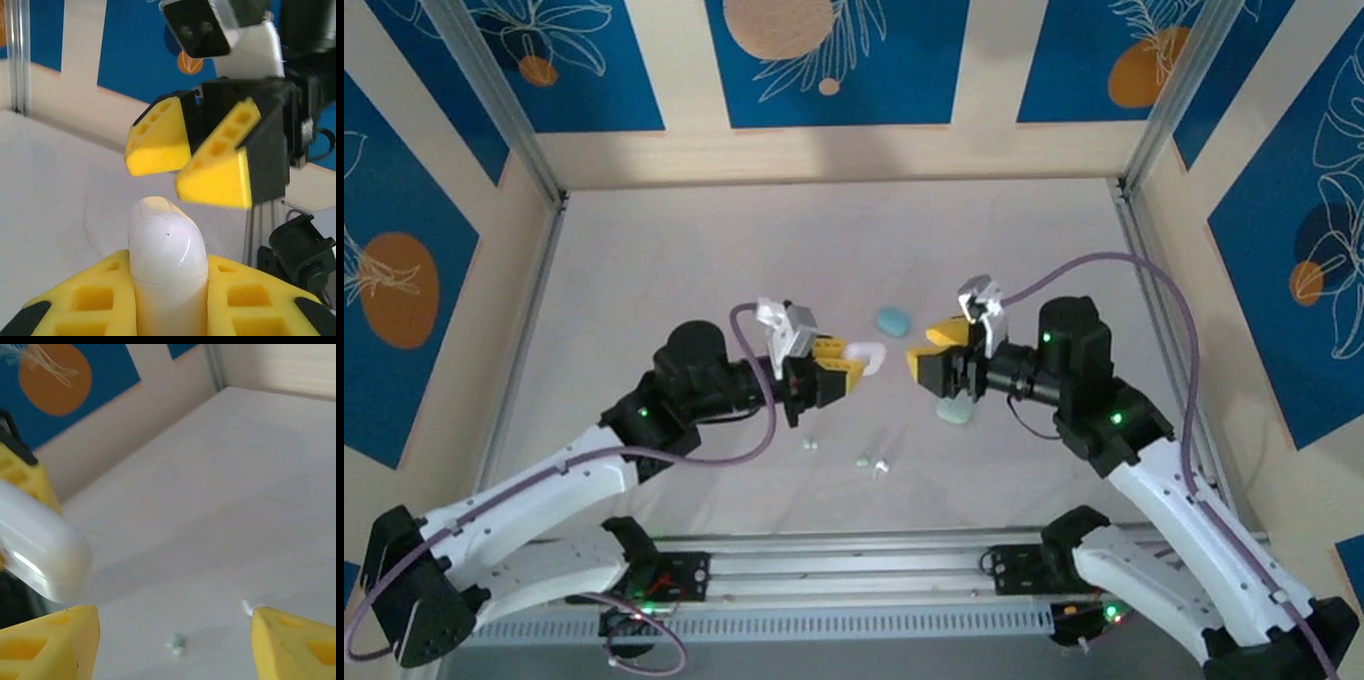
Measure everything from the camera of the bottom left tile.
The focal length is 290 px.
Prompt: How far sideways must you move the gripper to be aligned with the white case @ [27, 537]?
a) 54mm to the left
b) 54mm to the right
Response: a

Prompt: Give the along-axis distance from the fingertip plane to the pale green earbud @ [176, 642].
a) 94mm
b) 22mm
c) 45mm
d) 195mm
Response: d

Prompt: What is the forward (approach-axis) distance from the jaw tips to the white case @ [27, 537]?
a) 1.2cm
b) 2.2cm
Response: b

